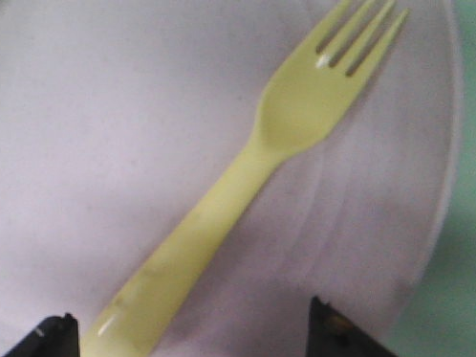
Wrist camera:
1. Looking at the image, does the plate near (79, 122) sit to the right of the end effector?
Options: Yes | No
No
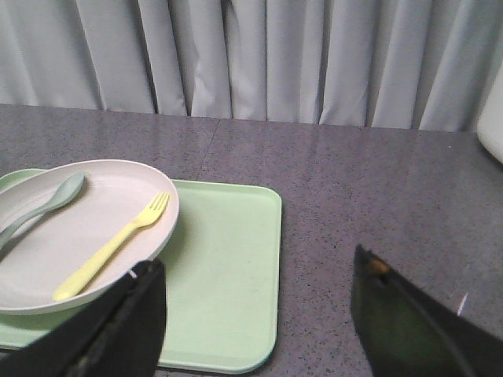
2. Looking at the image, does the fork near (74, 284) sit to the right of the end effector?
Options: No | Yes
No
